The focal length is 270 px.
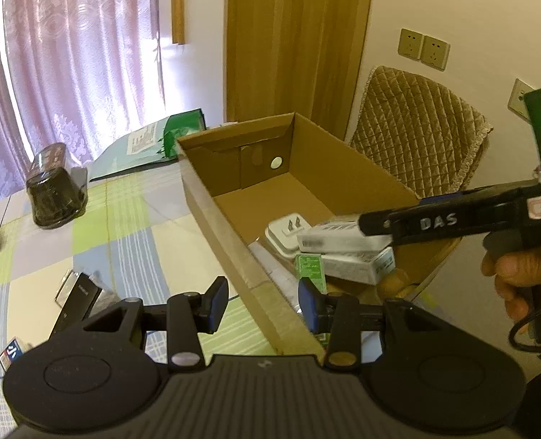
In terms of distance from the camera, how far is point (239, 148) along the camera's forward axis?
0.42 m

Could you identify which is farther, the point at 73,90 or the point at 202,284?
the point at 73,90

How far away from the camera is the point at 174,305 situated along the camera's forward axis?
0.294ft

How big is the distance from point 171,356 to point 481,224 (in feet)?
0.48

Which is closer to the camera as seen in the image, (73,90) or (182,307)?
(182,307)

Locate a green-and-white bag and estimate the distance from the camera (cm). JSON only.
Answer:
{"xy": [152, 146], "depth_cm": 49.6}

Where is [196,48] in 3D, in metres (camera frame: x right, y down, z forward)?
(-0.230, -0.536, 0.692)

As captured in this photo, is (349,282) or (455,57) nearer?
(349,282)

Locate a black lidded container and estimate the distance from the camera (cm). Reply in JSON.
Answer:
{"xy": [55, 193], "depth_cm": 36.0}

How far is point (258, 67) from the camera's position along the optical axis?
0.61 m

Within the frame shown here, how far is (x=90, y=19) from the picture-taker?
2.485ft

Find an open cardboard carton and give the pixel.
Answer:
(213, 218)

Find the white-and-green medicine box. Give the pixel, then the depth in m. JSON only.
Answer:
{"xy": [339, 238], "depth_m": 0.293}

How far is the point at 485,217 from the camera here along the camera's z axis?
10.5 centimetres

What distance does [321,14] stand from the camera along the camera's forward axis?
23.07 inches

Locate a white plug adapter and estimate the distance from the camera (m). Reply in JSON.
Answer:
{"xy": [285, 231], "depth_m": 0.369}

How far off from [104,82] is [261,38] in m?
0.96

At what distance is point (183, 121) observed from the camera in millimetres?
510

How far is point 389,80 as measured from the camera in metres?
0.67

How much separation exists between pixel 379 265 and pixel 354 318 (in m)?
0.19

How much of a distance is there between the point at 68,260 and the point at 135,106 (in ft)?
3.81

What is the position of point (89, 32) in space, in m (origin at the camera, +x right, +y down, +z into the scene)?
(-0.843, -0.882, 0.804)

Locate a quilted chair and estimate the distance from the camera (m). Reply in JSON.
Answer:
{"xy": [422, 132], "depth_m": 0.640}
